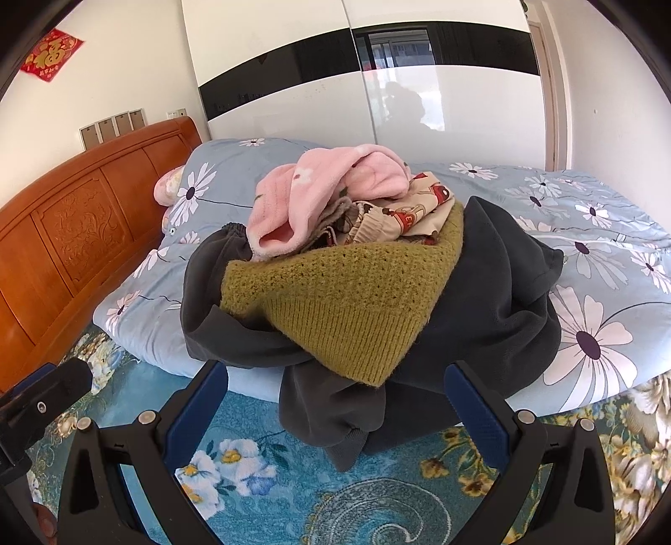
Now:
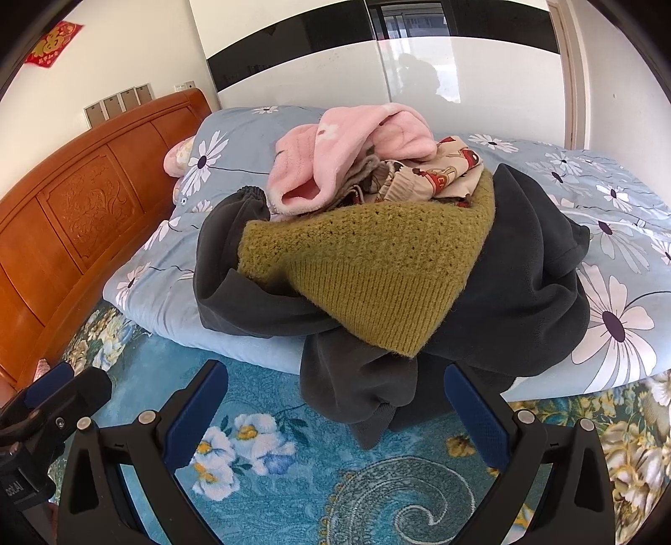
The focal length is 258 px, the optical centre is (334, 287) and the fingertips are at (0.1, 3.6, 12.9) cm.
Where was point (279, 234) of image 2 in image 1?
[256, 275]
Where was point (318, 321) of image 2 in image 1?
[293, 354]
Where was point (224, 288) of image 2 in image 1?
[208, 323]
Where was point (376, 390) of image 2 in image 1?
[346, 417]
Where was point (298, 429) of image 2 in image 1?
[279, 453]
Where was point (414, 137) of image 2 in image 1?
[386, 176]
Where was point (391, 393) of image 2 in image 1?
[360, 419]
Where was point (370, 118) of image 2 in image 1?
[343, 161]
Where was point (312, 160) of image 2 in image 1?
[287, 204]
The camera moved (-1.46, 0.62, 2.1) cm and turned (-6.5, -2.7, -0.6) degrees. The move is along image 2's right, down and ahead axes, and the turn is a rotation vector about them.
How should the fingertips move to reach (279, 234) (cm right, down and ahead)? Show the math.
In image 1: (256, 275)
Lens distortion: too large to triangulate
Estimated depth ≈ 21.2 cm
Right of the camera ≈ -4.7 cm
Down from the camera ≈ -4.6 cm
From the fingertips = (right, down, depth) − fingertips = (-4.7, -4.6, 21.2) − (0.1, 3.6, 12.9) = (-4.8, -8.2, 8.3) cm
Is that point where the fingertips would close? no
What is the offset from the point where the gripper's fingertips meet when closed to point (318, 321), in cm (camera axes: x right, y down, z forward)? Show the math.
In image 1: (293, 354)
Lens distortion: too large to triangulate
Estimated depth ≈ 24.3 cm
Right of the camera = (x − centre x) × depth ÷ focal length = (318 − 334) × 24.3 ÷ 258 = -1.5 cm
Down from the camera = (y − centre y) × depth ÷ focal length = (321 − 287) × 24.3 ÷ 258 = 3.2 cm
From the fingertips = (right, down, depth) − fingertips = (-1.5, 3.2, 24.3) − (0.1, 3.6, 12.9) = (-1.6, -0.4, 11.4) cm
Is that point where the fingertips would close? no
